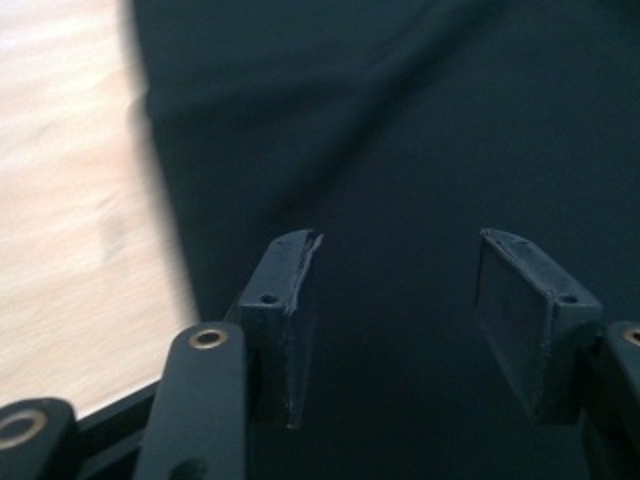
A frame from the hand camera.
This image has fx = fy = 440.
The dark cloth at (531,121) or the surface at (377,247), farther from camera?
=> The dark cloth at (531,121)
how far away is the surface at (561,115) from the dark cloth at (531,121)
=> About 1.6 cm
i need the depth for the surface at (561,115)
=> About 20.4 cm
Say the depth of the surface at (561,271).
=> About 7.9 cm
Depth comparison between the surface at (97,143) and the surface at (541,349): which is farther?
=> The surface at (97,143)
am i right that the surface at (377,245) is further from camera than the surface at (439,415)
Return a boolean.
=> True
Please determine how far apart the surface at (377,245) and the surface at (377,247) are.
=> About 0.1 cm
